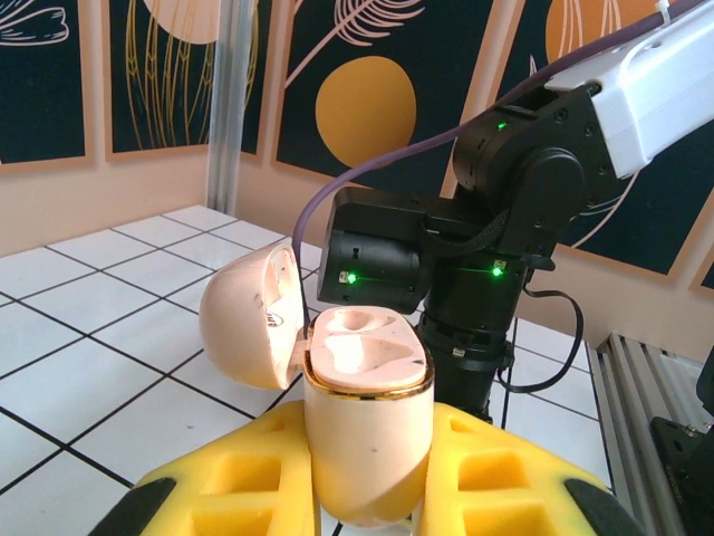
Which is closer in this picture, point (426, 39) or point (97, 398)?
point (97, 398)

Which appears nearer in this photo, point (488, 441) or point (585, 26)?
point (488, 441)

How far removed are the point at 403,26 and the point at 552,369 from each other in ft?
1.76

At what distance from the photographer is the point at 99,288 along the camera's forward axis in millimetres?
509

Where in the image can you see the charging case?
(368, 430)

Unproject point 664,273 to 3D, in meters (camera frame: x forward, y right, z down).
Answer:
(0.634, 0.449, 0.004)

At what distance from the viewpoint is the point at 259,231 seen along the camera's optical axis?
768mm

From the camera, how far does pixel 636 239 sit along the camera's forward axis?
0.64 metres

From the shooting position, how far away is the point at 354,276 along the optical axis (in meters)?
0.25

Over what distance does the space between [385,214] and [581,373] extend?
17.34 inches

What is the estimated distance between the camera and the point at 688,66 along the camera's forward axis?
0.21 metres

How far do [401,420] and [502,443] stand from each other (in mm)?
19

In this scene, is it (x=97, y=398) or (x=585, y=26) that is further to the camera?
(x=585, y=26)

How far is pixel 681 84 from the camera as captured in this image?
21.6 cm

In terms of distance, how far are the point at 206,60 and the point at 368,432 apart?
2.643ft

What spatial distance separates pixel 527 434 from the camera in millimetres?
429

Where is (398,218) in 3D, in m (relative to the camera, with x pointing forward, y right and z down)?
(0.245, 0.024, -0.029)

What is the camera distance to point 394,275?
24.9 centimetres
